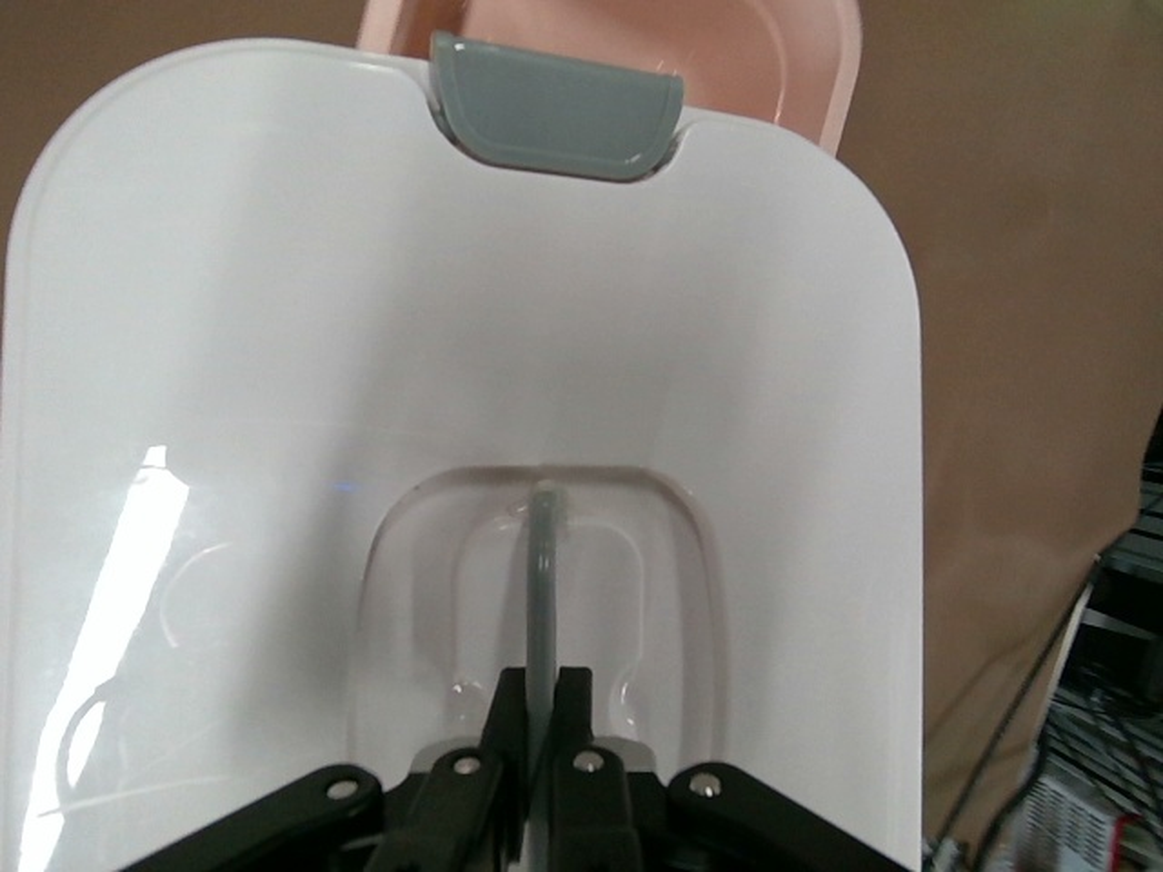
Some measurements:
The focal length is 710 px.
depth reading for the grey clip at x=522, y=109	0.18 m
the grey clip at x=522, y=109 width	0.03 m
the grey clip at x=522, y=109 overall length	0.06 m
